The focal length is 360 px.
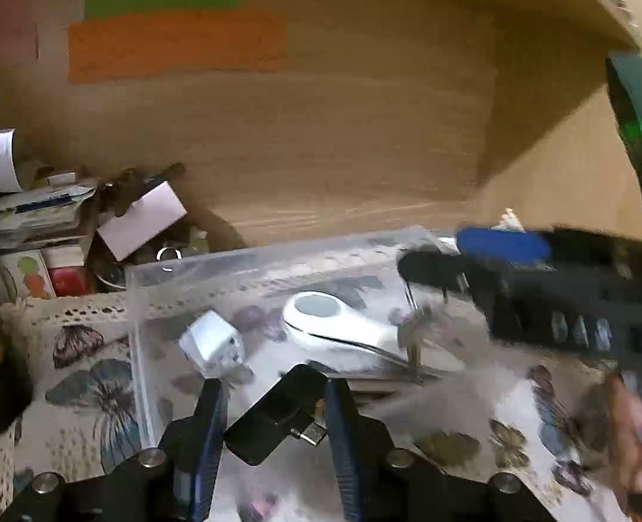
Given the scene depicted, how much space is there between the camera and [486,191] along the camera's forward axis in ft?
1.66

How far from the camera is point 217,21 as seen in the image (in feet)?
0.90

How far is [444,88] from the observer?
0.41 meters

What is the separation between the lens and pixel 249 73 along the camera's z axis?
0.31 meters

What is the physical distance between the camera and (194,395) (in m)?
0.23

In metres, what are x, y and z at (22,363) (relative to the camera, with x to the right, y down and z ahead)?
(-0.232, 0.075, 0.205)

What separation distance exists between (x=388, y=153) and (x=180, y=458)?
1.370 ft

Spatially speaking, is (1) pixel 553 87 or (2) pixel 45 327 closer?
(2) pixel 45 327

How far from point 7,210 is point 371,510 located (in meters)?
0.27

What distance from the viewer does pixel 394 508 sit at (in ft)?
0.21

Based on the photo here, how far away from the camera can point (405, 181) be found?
464 mm

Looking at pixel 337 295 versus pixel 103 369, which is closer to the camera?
pixel 103 369

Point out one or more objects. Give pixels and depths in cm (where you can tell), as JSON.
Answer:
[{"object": "small black adapter", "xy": [274, 419], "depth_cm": 11.7}, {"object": "white cube", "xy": [213, 342], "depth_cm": 23.1}, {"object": "clear bin", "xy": [217, 262]}]

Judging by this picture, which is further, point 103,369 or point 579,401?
point 579,401

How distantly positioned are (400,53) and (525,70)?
0.19 metres

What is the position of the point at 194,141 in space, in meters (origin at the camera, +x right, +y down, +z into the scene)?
(-0.120, -0.119, 0.327)

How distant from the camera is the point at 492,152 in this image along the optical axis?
1.578 ft

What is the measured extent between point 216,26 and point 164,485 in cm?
34.7
